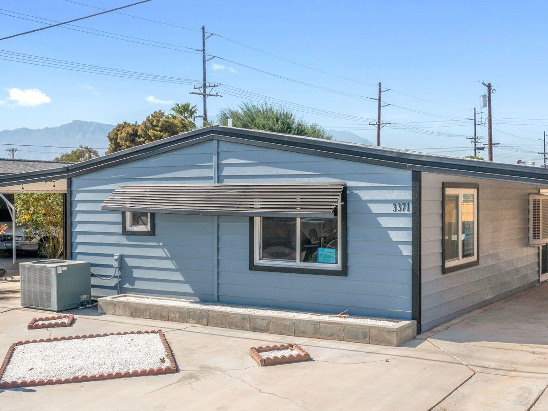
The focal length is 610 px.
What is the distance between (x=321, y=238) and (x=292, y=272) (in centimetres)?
72

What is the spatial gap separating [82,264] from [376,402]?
6979 millimetres

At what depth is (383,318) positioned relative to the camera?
881 cm

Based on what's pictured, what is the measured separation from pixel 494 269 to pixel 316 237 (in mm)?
3959

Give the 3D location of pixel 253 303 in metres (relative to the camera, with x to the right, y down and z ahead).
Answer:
(-0.32, 1.57, 9.85)

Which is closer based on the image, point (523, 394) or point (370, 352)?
point (523, 394)

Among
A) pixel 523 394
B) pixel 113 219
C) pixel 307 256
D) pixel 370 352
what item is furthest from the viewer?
pixel 113 219

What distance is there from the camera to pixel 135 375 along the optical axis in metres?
7.18

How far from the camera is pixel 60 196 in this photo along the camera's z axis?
1784 cm

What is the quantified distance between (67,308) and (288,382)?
5.81m

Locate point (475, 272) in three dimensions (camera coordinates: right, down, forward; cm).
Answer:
(345, 115, 1048)

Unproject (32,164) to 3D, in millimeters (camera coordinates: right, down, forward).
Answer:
(-10863, -1864, 27533)

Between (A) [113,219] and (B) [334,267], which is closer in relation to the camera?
(B) [334,267]

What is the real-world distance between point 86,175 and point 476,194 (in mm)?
7189

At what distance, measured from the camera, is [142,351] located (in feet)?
26.8

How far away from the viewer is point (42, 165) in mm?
31034

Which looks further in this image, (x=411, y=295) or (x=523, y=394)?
(x=411, y=295)

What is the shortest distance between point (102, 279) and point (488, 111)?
1471 inches

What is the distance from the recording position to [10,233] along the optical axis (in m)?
20.1

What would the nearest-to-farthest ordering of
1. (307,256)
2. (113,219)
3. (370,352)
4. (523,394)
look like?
(523,394)
(370,352)
(307,256)
(113,219)

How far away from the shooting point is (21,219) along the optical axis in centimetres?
1835

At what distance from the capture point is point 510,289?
40.0 feet

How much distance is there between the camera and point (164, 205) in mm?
10166
